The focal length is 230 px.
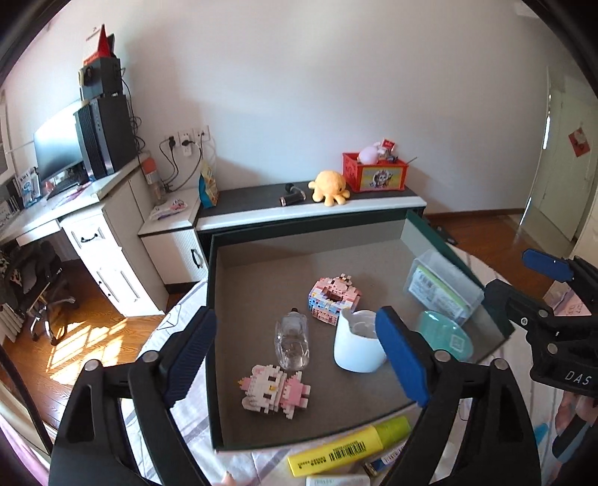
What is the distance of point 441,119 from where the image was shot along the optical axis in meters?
1.166

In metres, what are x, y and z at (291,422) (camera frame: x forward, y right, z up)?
(0.151, -0.002, -0.146)

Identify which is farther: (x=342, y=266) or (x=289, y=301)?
(x=342, y=266)

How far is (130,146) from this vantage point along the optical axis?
0.870m

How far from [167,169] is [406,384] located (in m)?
1.353

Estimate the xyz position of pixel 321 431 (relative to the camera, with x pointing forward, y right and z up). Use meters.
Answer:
(0.143, 0.022, -0.152)

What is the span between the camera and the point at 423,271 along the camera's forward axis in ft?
0.714

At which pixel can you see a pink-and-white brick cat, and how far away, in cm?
[276,388], 15.6 cm

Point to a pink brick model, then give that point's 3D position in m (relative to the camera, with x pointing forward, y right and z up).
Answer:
(334, 297), at (0.237, 0.042, -0.053)

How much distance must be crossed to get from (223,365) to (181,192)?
1.188 m

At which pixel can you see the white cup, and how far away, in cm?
[356, 345], 16.6 cm

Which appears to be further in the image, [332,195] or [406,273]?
[332,195]

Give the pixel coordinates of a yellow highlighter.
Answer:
[351, 447]

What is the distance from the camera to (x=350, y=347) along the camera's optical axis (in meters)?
0.169

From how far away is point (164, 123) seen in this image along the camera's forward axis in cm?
95.3

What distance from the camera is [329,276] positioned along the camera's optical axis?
28.5cm

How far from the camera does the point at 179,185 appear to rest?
1157 mm

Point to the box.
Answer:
[220, 336]

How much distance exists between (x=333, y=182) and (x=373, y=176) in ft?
0.876

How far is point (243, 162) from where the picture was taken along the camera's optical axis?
1.187m

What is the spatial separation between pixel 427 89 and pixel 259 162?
46.61 inches

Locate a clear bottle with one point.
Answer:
(293, 342)

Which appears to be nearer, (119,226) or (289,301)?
(289,301)
